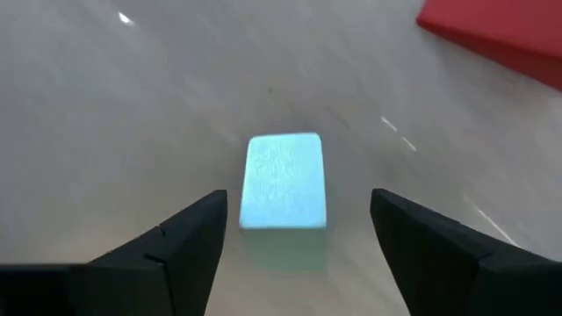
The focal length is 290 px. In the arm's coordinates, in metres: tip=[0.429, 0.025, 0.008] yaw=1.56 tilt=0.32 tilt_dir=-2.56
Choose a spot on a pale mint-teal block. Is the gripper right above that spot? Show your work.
Pale mint-teal block: at (284, 179)
Spot straight below the gripper: (307, 203)
Error right in the picture ≈ -0.010 m
Error up in the picture ≈ 0.009 m
Picture right, in the arm's axes = (cos(yaw), sin(yaw)) = (cos(1.56), sin(1.56)) = (0.011, 1.000)
Picture up, in the arm's axes = (-sin(yaw), cos(yaw)) = (-1.000, 0.011)
Move = error right * picture right + error up * picture up = -0.010 * (0.011, 1.000) + 0.009 * (-1.000, 0.011) = (-0.009, -0.010) m
New position = tip + move = (0.429, 0.025) + (-0.009, -0.010) = (0.420, 0.015) m
Length of the move = sqrt((-0.009)^2 + (-0.010)^2) = 0.013 m
Lined up (within 0.02 m)? 0.013 < 0.02, so yes
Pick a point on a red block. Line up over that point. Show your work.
Red block: at (500, 35)
Spot straight below the gripper: (307, 203)
Error right in the picture ≈ 0.064 m
Error up in the picture ≈ 0.061 m
Picture right, in the arm's axes = (cos(yaw), sin(yaw)) = (cos(1.56), sin(1.56)) = (0.011, 1.000)
Picture up, in the arm's axes = (-sin(yaw), cos(yaw)) = (-1.000, 0.011)
Move = error right * picture right + error up * picture up = 0.064 * (0.011, 1.000) + 0.061 * (-1.000, 0.011) = (-0.060, 0.065) m
New position = tip + move = (0.429, 0.025) + (-0.060, 0.065) = (0.369, 0.090) m
Length of the move = sqrt((-0.060)^2 + 0.065^2) = 0.088 m
Lined up to begin with (within 0.02 m)? 0.088 >= 0.02, so no
